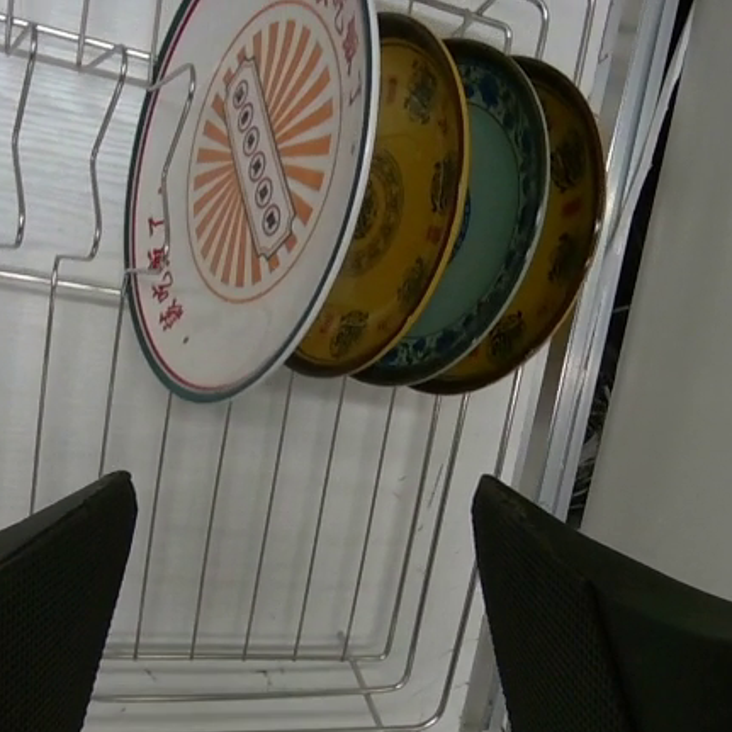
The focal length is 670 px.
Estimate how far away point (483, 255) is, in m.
0.273
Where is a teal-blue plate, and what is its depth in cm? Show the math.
Pixel: (496, 201)
Edge pixels: (433, 377), (513, 61)
Span in the image = sqrt((513 - 433)^2 + (377 - 61)^2) = 326 px
Real span ≈ 12.5 cm
Depth = focal length * real span / span in the image = 670 * 12.5 / 326 = 25.7 cm
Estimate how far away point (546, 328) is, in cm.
26.6
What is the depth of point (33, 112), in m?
0.314
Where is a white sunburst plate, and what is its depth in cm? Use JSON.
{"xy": [253, 185], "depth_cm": 25.1}
